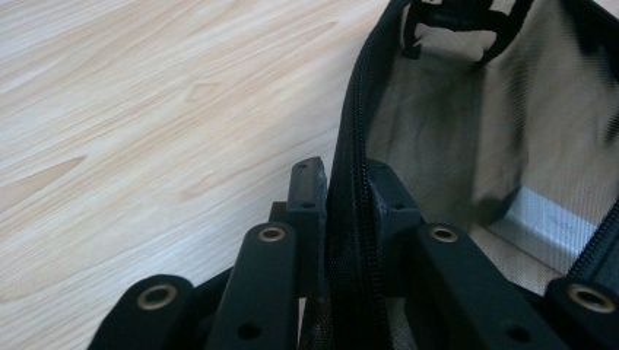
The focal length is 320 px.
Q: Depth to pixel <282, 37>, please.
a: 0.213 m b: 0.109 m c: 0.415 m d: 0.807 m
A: a: 0.213 m
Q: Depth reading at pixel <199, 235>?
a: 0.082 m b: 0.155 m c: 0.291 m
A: b: 0.155 m
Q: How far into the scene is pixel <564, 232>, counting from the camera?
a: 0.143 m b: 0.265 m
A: a: 0.143 m
